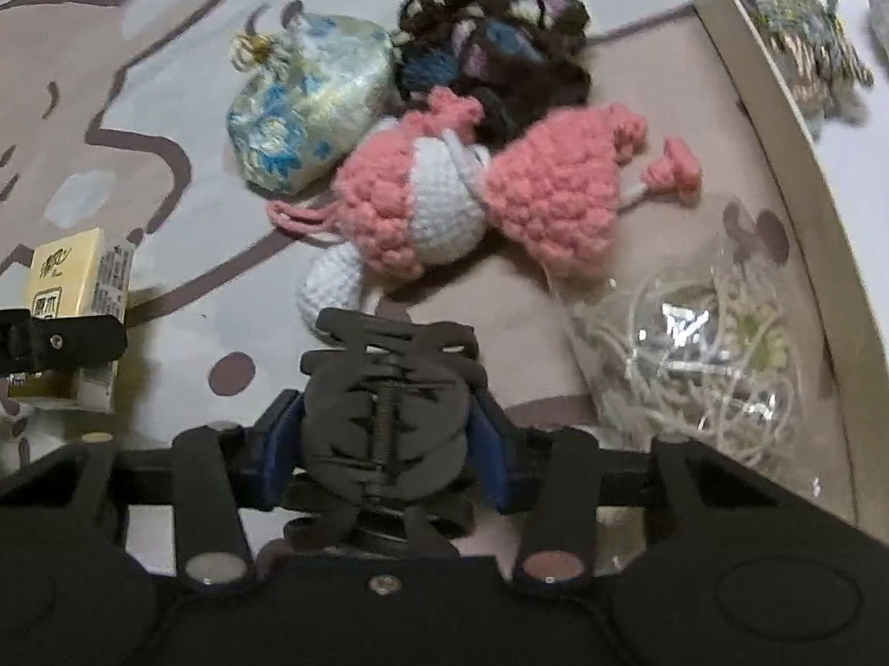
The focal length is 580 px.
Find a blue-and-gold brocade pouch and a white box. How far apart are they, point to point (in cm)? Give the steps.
Blue-and-gold brocade pouch: at (308, 111), depth ~ 23.2 cm
White box: at (788, 142), depth ~ 17.0 cm
Offset across the image ~ 17.9 cm
Depth offset = 23.2 - 17.0 = 6.2 cm
Total distance = sqrt(offset across the image**2 + depth offset**2) = sqrt(17.9**2 + 6.2**2) = 18.9 cm
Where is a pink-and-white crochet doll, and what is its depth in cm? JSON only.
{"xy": [455, 196], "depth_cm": 19.5}
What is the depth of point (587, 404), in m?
0.184
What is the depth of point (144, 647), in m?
0.042
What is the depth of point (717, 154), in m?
0.211
